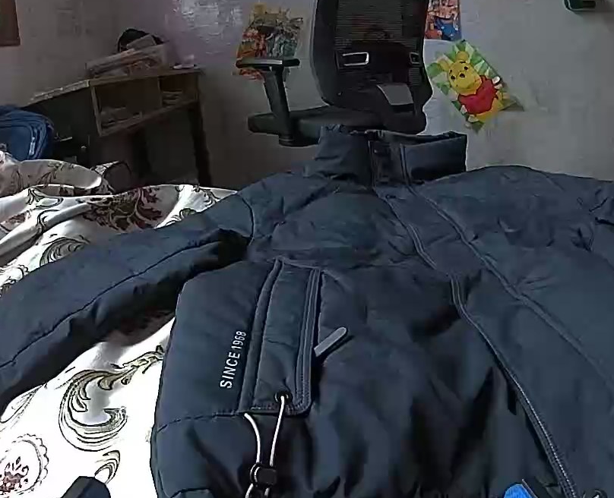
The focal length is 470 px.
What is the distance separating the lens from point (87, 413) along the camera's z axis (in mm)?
286

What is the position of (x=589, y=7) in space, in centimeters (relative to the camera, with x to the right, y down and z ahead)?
(130.4, -124.5, 173.1)

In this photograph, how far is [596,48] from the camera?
6.059 feet

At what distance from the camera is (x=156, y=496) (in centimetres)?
19.8

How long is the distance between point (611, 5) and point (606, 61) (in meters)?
0.311

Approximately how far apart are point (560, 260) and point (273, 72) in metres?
1.073

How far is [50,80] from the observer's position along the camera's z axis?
4.613 feet

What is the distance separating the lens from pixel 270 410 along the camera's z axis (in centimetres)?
21.9

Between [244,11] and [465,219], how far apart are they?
1805 millimetres

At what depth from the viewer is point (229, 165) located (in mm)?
2201

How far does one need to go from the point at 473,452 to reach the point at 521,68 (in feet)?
7.164

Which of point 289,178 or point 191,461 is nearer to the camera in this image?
point 191,461

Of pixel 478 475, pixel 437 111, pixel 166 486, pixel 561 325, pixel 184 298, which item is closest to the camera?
pixel 166 486

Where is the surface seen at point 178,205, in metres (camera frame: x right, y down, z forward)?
(-0.206, -0.076, 0.742)

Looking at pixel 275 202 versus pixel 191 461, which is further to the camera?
pixel 275 202

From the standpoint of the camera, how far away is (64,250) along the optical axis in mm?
535

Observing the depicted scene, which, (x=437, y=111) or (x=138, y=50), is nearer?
(x=138, y=50)

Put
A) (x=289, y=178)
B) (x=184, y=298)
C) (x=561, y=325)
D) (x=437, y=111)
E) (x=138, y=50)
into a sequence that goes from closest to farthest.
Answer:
(x=561, y=325), (x=184, y=298), (x=289, y=178), (x=138, y=50), (x=437, y=111)

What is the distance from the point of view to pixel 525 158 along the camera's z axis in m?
2.104

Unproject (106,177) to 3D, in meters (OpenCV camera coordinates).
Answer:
(-0.419, -0.167, 0.928)

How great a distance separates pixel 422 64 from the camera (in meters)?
1.376

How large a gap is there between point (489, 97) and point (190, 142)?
4.601ft

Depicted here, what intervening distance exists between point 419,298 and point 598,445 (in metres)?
0.175
